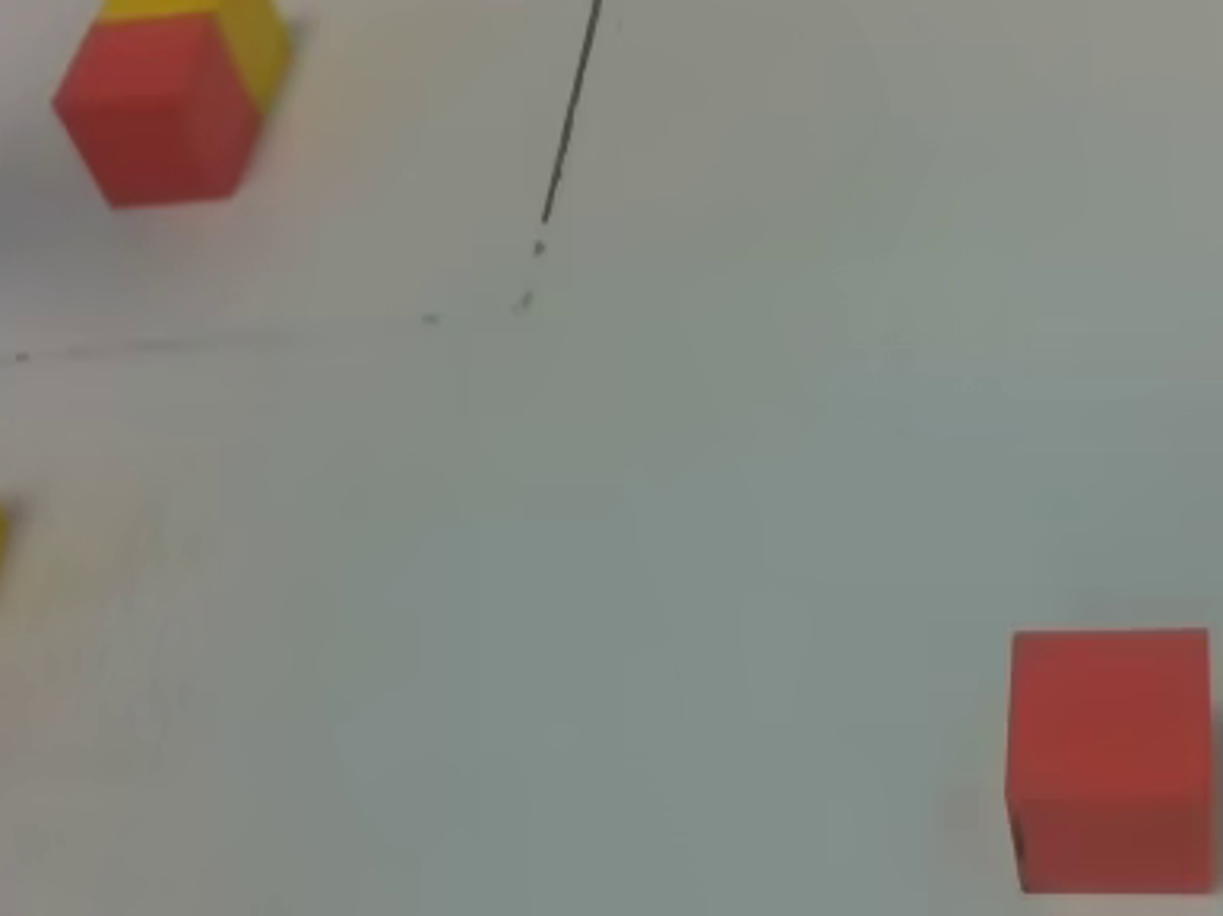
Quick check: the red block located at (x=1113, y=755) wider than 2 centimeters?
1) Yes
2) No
1
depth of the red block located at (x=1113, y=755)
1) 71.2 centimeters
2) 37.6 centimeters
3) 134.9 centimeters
2
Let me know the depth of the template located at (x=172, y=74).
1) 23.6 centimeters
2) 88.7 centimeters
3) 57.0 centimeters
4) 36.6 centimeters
3
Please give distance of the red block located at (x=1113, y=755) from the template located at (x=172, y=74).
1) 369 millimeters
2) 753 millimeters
1
